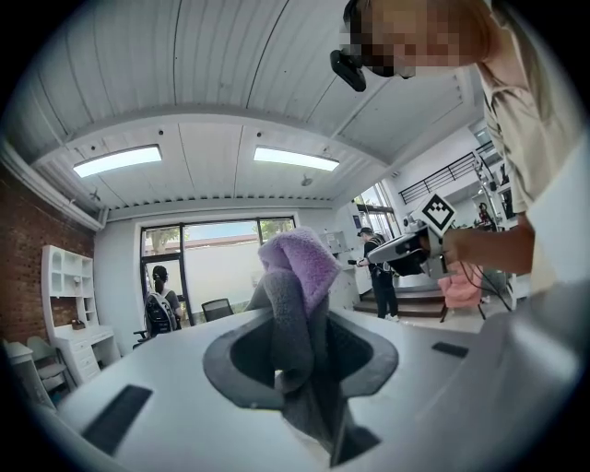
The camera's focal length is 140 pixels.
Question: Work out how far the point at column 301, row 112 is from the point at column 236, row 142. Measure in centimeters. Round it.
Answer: 90 cm

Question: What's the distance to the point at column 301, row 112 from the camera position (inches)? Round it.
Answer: 52 in

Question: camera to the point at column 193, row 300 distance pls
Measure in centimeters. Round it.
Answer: 224 cm

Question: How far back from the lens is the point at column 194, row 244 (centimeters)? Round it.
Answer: 257 cm

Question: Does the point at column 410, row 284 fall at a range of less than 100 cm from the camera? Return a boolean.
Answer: false

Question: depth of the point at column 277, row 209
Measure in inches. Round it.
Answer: 128 in

